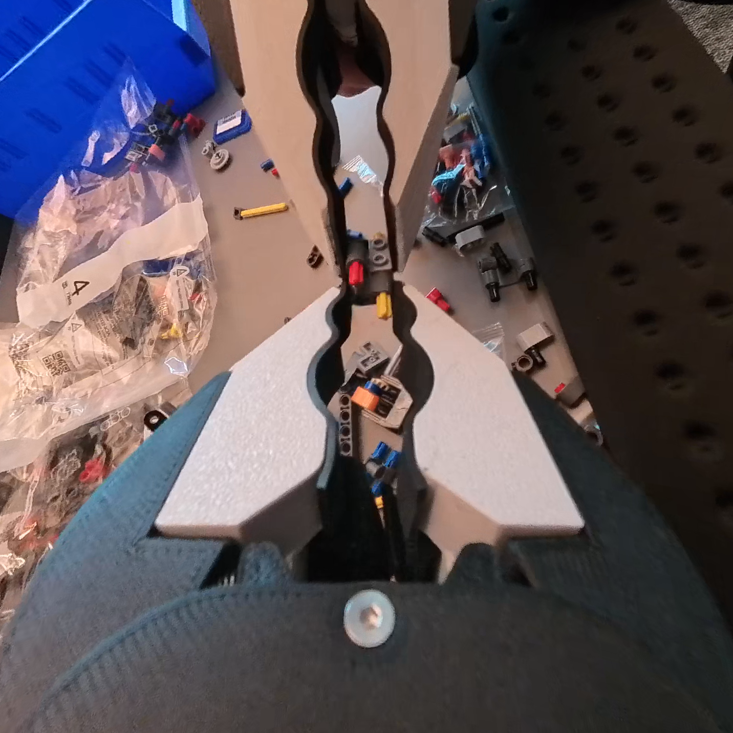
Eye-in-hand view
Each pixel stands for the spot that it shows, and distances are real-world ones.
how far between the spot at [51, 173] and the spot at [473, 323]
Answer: Around 43.6cm.
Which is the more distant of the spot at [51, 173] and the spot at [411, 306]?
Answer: I'd go with the spot at [51, 173].
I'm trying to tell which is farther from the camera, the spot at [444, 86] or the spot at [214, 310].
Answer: The spot at [214, 310] is deeper.
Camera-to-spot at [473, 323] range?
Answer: About 20.6cm.
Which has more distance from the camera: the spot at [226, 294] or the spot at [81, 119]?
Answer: My answer is the spot at [81, 119].
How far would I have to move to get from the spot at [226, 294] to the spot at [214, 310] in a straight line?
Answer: I'd say 1.4cm.
